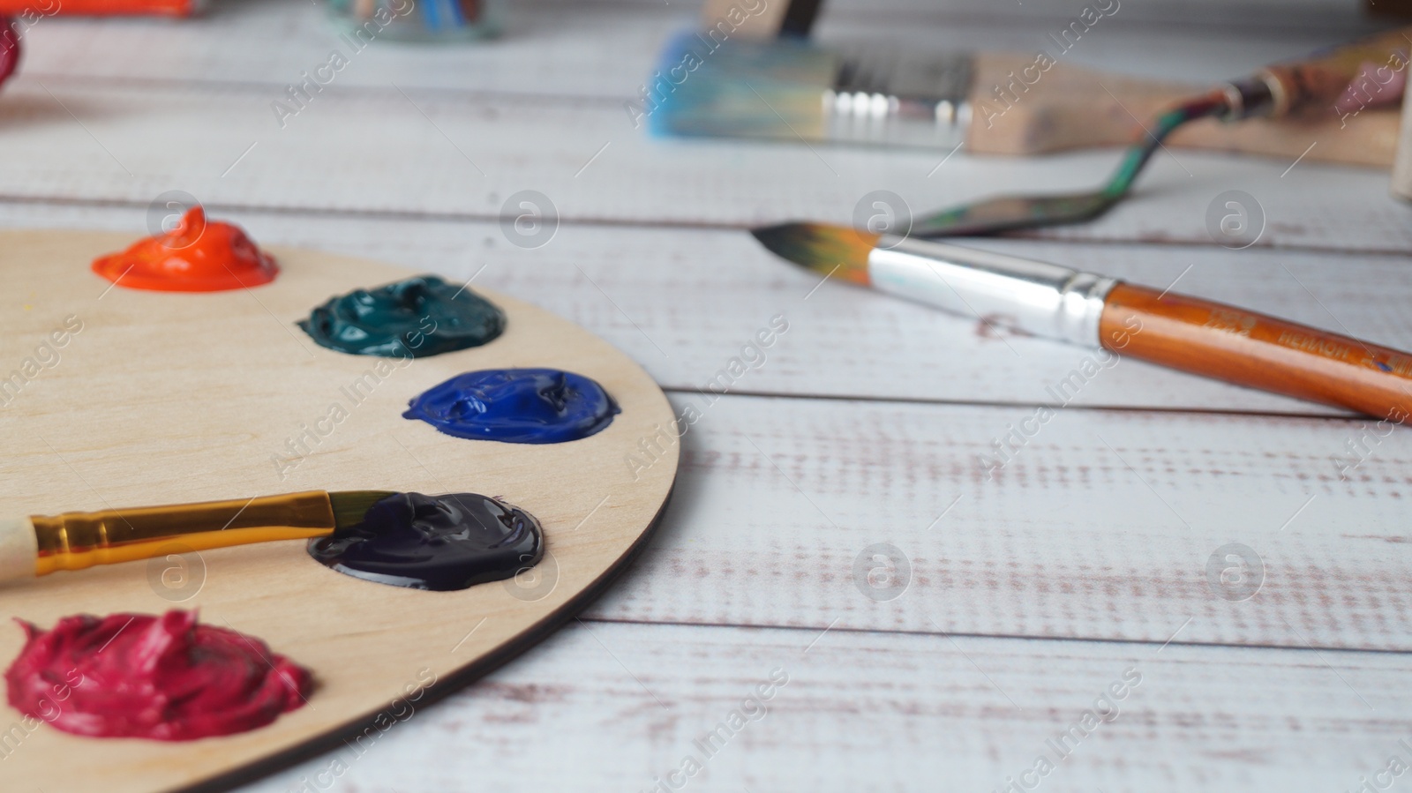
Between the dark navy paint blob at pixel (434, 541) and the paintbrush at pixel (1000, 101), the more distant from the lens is the paintbrush.
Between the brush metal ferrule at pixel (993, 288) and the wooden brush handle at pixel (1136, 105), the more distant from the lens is the wooden brush handle.
